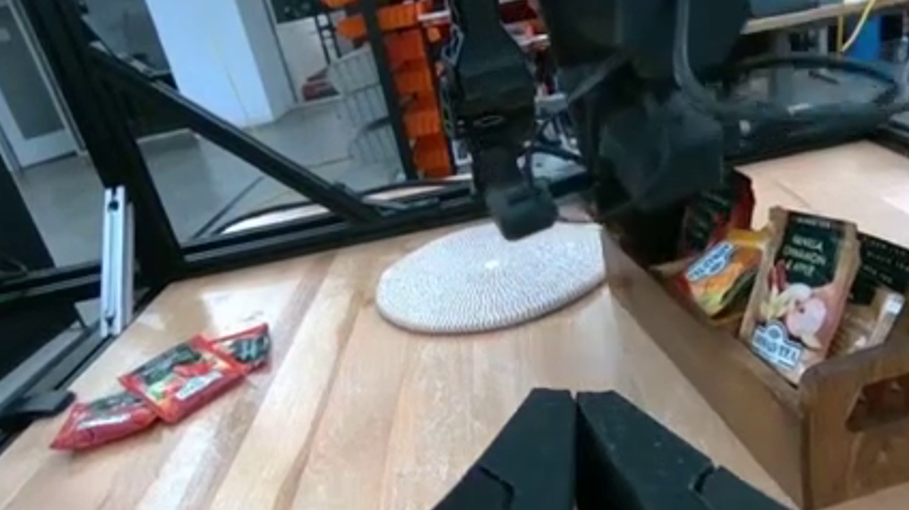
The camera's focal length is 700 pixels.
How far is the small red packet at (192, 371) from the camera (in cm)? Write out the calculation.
Real size ≈ 6.0 cm
Edges: (147, 402), (220, 353)
Size in the image = √((220 − 147)² + (402 − 353)²) = 88 px
Distance from the camera = focal length × real size / size in the image = 700 × 6.0 / 88 = 47.7 cm
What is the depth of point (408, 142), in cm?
262.2
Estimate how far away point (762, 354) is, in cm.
31.8
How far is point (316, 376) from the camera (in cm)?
47.3
